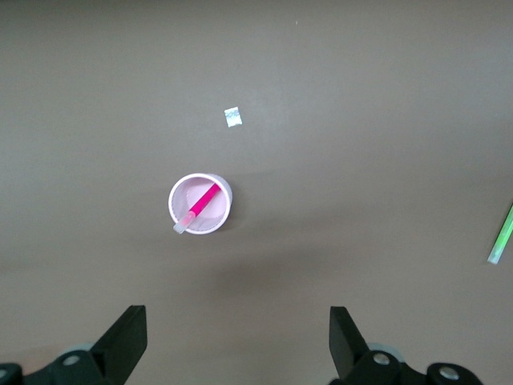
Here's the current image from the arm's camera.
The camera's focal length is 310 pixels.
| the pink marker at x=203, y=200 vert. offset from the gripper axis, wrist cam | Up by 2.6 centimetres |
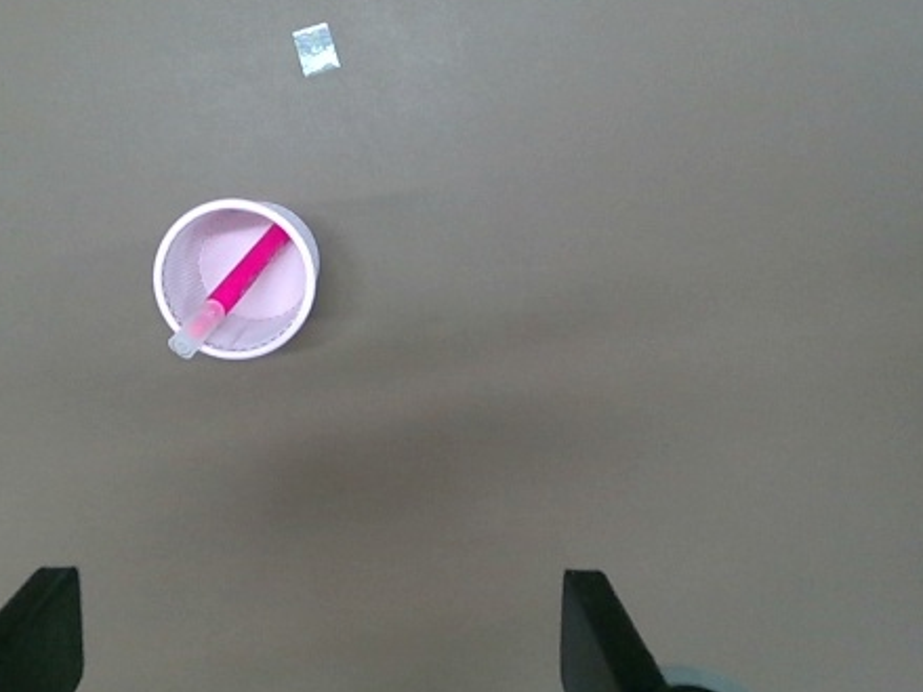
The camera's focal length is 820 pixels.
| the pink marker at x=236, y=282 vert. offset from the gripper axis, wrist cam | Up by 3.3 centimetres |
